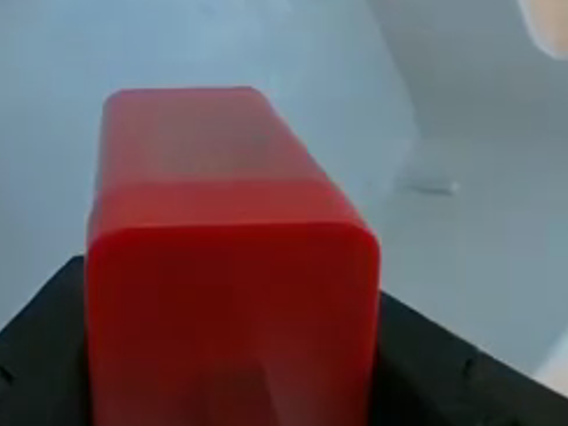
farther one between point (194,73) and point (271,317) ... point (194,73)
farther one between the pale bin at (427,75) and the red block at (226,285) ... the pale bin
farther one between point (203,373) and point (301,105) ... point (301,105)
farther one between point (364,192) and point (73,8) ... point (364,192)
d(the pale bin at (427,75), the red block at (226,285)) ... 0.203 m
